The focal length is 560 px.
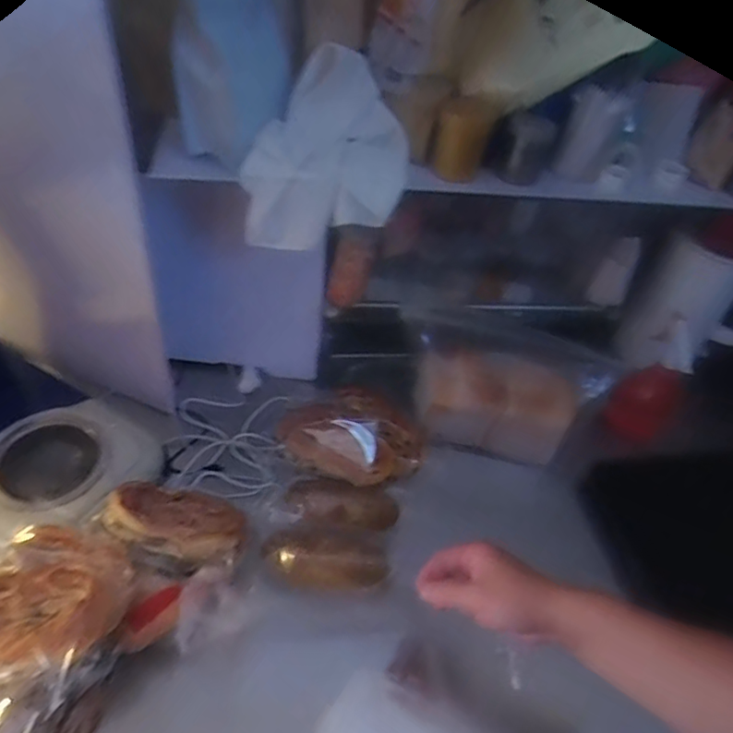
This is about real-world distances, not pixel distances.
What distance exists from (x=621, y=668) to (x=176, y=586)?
44.1 cm

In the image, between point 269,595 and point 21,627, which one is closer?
point 21,627

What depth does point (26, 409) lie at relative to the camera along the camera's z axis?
2.618 feet

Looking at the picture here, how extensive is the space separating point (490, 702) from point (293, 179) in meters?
0.628

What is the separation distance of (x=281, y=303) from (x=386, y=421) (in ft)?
0.774

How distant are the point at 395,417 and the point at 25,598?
488 millimetres

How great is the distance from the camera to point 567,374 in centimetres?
78.8

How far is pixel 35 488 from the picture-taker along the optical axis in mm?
707

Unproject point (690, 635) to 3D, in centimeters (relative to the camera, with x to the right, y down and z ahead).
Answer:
(26.5, 22.0, 45.8)

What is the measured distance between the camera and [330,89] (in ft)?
2.053

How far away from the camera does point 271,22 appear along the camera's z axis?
597mm

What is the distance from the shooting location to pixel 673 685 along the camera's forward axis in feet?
1.472

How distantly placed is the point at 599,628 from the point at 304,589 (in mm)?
333

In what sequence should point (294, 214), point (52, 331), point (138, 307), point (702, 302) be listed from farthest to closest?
1. point (702, 302)
2. point (52, 331)
3. point (138, 307)
4. point (294, 214)

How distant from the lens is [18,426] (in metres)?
0.723

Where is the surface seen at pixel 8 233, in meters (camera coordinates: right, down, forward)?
(-0.466, -0.174, 0.729)

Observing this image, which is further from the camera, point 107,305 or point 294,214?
point 107,305

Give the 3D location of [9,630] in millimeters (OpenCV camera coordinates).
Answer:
(-327, 243, 514)

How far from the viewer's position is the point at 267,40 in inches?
23.40

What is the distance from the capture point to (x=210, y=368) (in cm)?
88.3

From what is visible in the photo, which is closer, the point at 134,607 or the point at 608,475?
the point at 134,607

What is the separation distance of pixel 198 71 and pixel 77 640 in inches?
22.14

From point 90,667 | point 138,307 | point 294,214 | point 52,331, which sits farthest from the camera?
point 52,331
